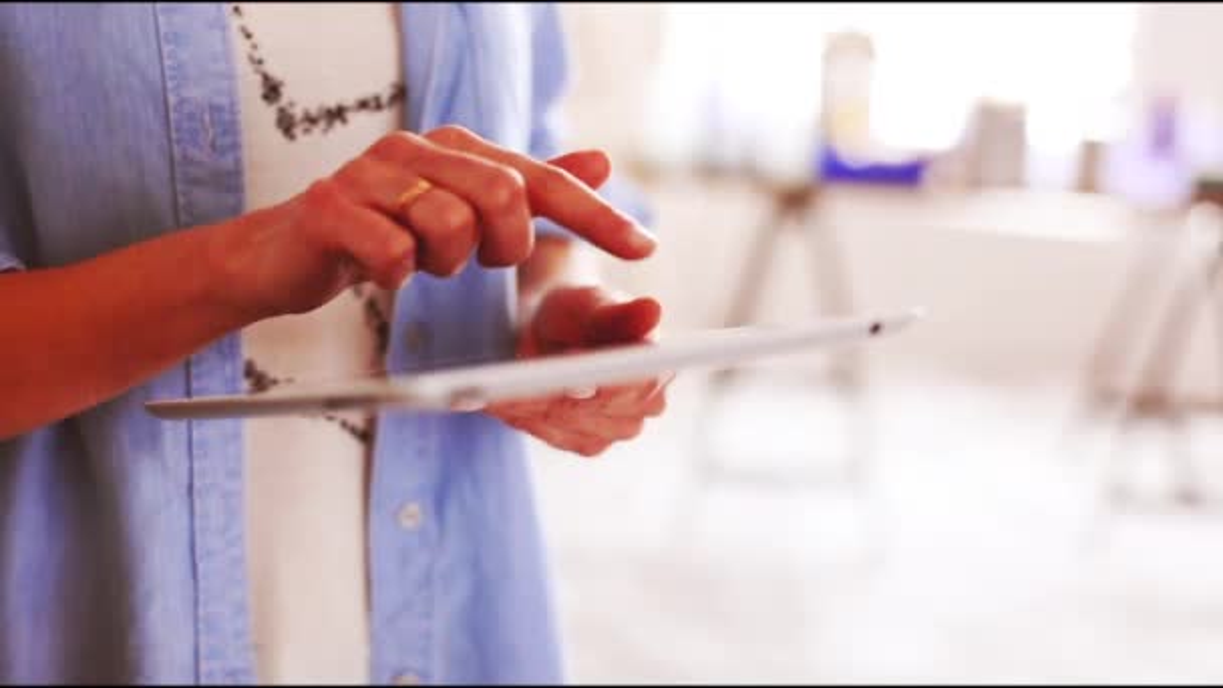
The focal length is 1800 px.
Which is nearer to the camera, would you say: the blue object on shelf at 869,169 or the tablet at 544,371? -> The tablet
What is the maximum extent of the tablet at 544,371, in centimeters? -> 24 centimeters
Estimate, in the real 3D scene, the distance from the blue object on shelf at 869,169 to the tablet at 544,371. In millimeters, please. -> 3771 millimeters
